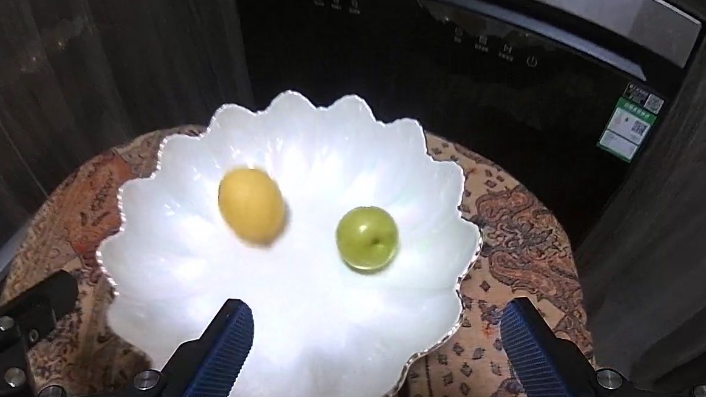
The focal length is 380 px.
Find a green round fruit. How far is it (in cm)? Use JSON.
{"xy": [365, 232], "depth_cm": 27.2}
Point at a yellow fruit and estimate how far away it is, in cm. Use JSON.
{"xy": [251, 202], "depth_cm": 27.5}
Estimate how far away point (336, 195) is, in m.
0.34
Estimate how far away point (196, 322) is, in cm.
25.9
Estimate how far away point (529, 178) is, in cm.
44.2
